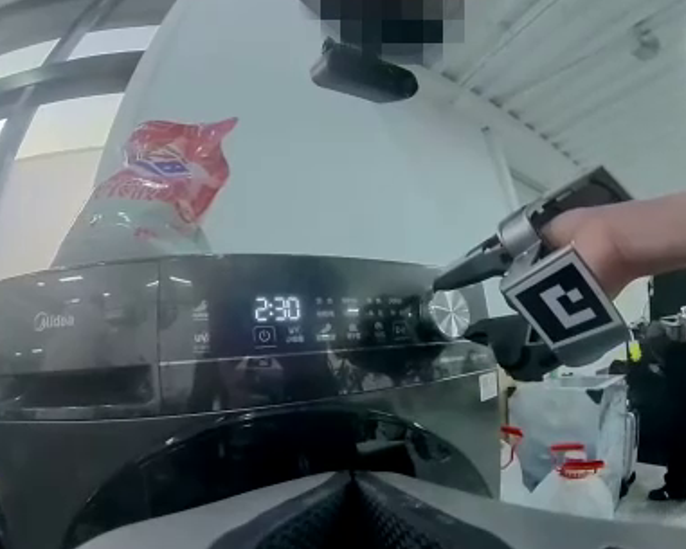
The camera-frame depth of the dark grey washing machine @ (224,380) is 19.8 cm.
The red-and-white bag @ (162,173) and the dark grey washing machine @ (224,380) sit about 25.1 cm from each other.
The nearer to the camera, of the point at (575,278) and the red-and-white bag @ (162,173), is the point at (575,278).
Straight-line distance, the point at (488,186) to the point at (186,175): 200.9 cm.
